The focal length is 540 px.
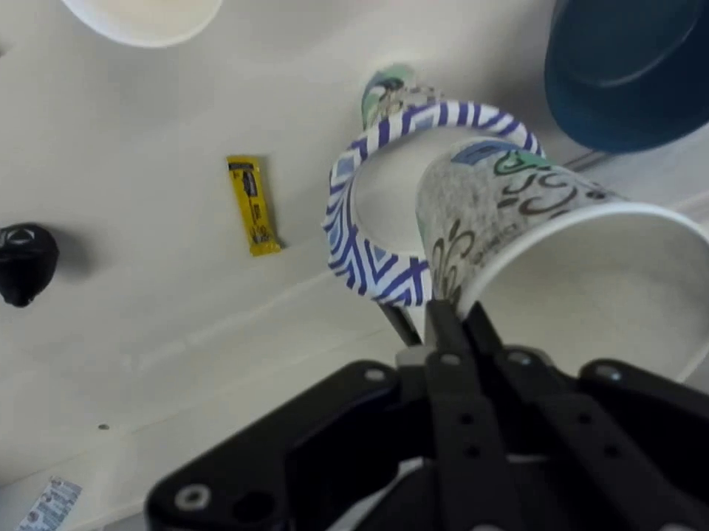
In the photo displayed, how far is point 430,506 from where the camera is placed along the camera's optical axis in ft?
0.278

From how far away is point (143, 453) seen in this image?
2.313ft

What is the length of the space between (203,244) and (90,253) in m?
0.104

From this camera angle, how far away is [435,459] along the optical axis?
0.088 metres

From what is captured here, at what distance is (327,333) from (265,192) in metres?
0.220

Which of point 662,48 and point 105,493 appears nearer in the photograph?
point 662,48

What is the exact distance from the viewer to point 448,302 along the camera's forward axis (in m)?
0.164

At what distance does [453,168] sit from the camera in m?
0.213

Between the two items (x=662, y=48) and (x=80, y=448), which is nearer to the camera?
(x=662, y=48)

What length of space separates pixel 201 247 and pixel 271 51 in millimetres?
206

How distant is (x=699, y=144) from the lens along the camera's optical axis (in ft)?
1.508

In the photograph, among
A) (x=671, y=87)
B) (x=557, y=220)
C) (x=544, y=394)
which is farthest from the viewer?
(x=671, y=87)

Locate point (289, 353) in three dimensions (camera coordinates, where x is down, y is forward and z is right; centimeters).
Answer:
(10.8, 66.4, -7.9)

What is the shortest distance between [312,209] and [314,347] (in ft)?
0.703

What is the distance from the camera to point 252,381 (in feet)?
2.280

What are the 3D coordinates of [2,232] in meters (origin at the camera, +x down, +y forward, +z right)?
(-0.028, 0.463, -0.298)

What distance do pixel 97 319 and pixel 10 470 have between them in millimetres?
347

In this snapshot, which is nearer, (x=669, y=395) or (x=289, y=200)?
(x=669, y=395)

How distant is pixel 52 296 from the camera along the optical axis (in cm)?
54.7

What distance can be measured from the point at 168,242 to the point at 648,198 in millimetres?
432

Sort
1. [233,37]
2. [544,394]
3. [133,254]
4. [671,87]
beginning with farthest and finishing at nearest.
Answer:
[133,254]
[671,87]
[233,37]
[544,394]

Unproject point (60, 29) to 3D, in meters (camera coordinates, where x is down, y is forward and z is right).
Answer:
(-0.164, 0.381, -0.205)

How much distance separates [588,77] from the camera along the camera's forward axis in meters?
0.446
